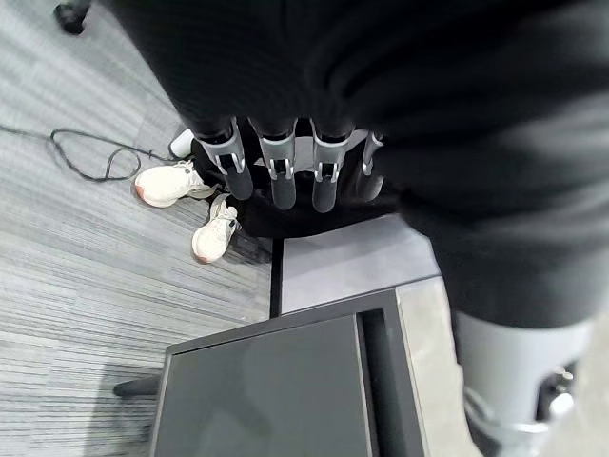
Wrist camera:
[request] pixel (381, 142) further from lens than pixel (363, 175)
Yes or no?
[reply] no
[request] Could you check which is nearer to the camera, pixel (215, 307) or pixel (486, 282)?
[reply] pixel (486, 282)
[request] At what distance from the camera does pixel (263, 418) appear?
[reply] 33.0 cm
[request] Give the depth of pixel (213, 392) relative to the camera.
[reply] 39.0 cm
